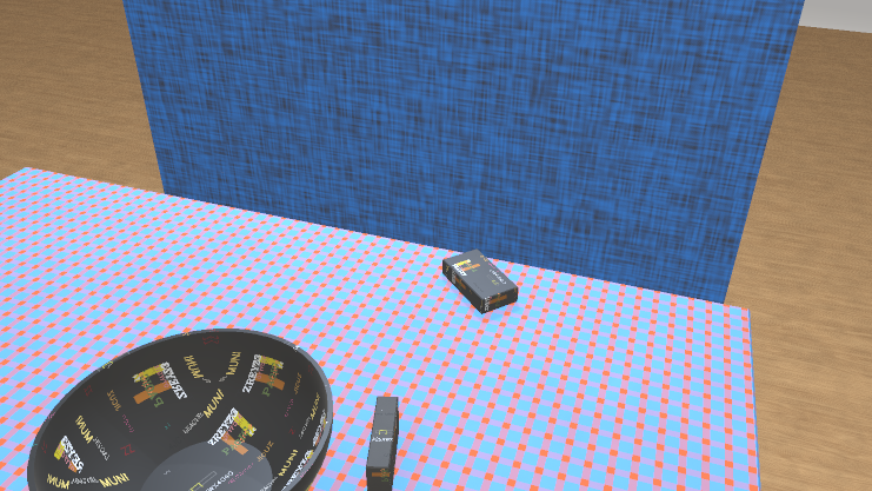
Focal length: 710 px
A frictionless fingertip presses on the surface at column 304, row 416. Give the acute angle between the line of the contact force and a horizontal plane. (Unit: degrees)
36 degrees

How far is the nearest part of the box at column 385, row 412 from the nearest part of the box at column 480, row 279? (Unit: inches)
6.0 inches

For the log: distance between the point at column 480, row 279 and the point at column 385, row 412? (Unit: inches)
7.9 inches

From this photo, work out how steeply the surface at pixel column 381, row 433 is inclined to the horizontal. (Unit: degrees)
0 degrees

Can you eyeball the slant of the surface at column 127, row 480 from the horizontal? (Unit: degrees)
38 degrees

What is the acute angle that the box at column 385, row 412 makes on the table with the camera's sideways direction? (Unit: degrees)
87 degrees

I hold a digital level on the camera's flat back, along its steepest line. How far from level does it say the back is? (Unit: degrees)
56 degrees

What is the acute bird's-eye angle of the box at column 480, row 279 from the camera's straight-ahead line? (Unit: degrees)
29 degrees

